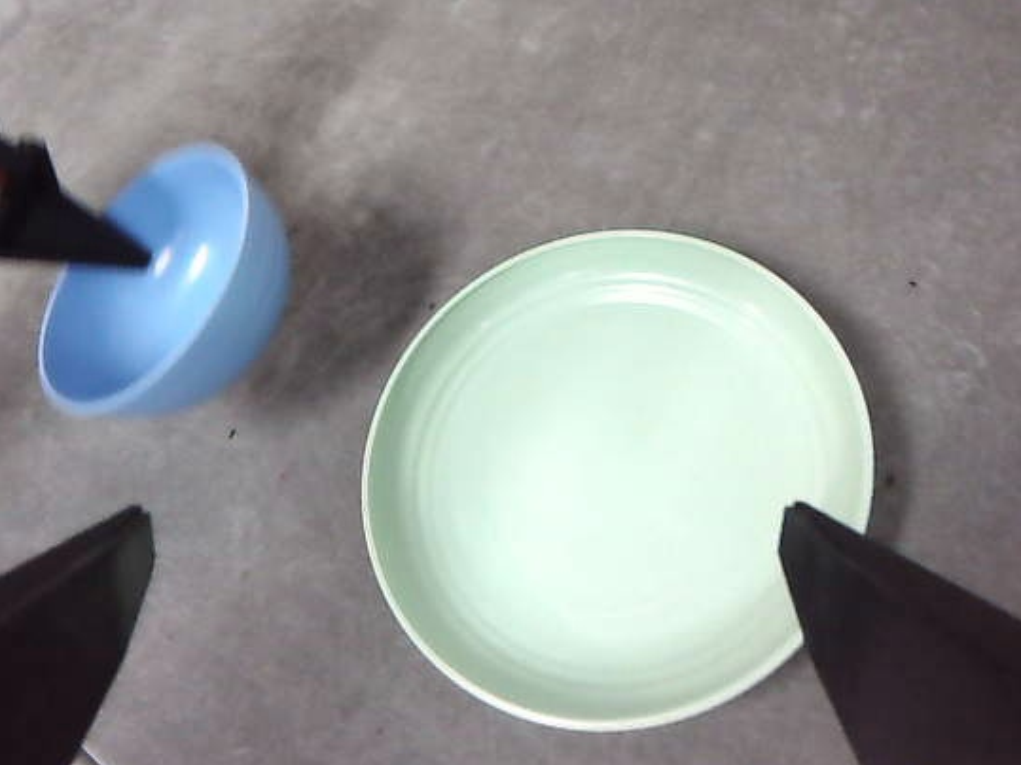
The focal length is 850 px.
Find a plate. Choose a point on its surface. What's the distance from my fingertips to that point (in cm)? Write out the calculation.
Where the fingertips would meet: pixel (472, 531), depth ≈ 12.3 cm
Plate: pixel (618, 472), depth ≈ 34.6 cm
Ahead = object depth - fingertip depth = 34.6 - 12.3 = 22.3 cm
Right of the fingertips ≈ 6.1 cm
Down from the fingertips ≈ 2.9 cm
Total distance = √(ahead² + right² + down²) = √(22.3² + 6.1² + 2.9²) = 23.3 cm
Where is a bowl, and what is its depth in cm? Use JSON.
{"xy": [169, 281], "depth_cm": 44.7}
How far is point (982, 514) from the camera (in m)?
0.294
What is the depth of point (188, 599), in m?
0.401
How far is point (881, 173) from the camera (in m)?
0.363
